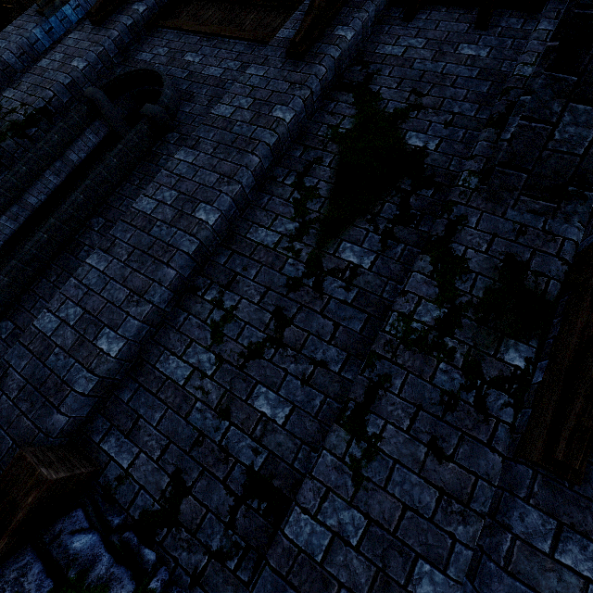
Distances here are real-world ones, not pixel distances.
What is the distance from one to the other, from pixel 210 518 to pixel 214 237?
2.43m

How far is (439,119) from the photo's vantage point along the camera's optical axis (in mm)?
3260

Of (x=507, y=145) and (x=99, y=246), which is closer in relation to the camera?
(x=507, y=145)

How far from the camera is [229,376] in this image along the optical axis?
2596 millimetres

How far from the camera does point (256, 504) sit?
2.19 meters

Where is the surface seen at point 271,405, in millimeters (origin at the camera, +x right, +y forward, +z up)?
(-210, 2439, -896)

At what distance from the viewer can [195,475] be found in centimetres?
234

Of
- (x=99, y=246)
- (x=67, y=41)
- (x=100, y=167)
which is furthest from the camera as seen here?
(x=67, y=41)

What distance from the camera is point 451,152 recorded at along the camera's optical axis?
3.06 metres

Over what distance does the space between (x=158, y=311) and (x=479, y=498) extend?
2.83 meters

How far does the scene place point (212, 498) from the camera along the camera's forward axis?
2.26 m

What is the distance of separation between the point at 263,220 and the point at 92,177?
2.20m

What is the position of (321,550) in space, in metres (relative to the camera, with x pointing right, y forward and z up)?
(0.15, 1.79, -1.53)

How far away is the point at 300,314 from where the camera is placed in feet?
8.84

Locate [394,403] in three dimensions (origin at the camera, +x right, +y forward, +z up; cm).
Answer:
(66, 202, -73)

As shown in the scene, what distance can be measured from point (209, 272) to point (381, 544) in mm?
2552

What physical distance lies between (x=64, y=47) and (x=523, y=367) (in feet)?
25.1

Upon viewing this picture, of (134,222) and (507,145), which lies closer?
(507,145)

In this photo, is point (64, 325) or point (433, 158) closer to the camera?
point (64, 325)

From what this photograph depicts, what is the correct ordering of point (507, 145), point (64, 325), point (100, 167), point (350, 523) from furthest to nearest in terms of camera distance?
point (100, 167), point (64, 325), point (507, 145), point (350, 523)

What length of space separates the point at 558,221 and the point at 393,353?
1653mm

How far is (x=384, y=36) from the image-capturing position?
397cm

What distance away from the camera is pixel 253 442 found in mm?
2357
